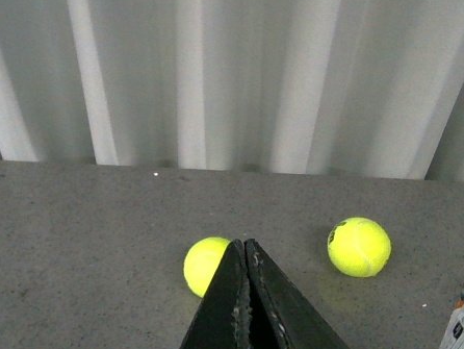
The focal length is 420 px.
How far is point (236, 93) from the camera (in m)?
0.601
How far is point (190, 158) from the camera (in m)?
0.666
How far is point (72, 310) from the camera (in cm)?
44.6
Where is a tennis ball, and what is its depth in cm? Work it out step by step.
Pixel: (358, 242)
Opposite edges: (328, 247), (390, 247)
Apparent size = 390 - 328 = 62 px
True size ≈ 6.8 cm
Depth = focal length × true size / apparent size = 420 × 6.8 / 62 = 46.1 cm
